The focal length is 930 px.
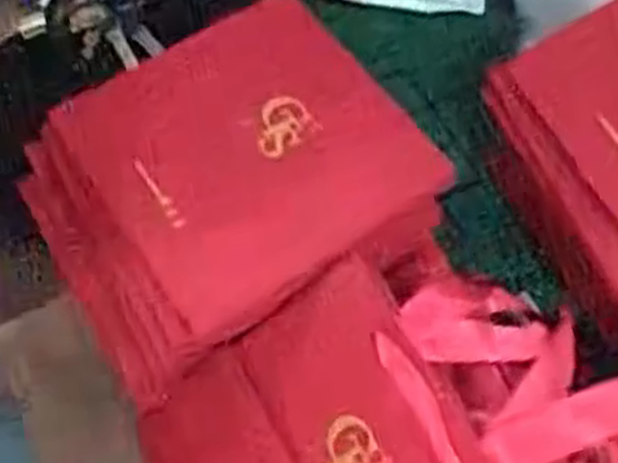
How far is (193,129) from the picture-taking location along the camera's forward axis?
0.441m

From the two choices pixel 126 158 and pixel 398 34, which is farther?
pixel 398 34

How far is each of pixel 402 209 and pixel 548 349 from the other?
88mm

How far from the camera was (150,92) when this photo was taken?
0.441 m

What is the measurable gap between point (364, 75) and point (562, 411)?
182 millimetres

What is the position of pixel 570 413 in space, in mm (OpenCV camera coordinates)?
(103, 71, 370)

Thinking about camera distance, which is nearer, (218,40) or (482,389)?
(482,389)

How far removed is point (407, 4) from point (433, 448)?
0.285 metres

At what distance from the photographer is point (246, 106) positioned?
445 mm

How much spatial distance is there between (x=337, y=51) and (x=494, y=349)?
166 mm

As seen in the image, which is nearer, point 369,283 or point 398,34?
point 369,283

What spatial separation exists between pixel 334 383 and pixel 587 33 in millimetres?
206

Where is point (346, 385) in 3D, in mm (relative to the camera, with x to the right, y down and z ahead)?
(16, 65, 393)

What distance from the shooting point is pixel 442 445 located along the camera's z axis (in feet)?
1.218

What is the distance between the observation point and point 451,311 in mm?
395

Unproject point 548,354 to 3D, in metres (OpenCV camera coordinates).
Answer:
(0.100, 0.051, 0.392)

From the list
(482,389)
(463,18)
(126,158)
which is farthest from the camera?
(463,18)

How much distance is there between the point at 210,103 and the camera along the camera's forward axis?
17.48 inches

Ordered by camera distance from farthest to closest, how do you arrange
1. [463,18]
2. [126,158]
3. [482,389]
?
[463,18] → [126,158] → [482,389]

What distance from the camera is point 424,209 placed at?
0.424 m

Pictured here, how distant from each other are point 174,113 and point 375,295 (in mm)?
131

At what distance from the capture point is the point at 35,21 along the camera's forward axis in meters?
0.514

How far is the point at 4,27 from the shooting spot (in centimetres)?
52.1
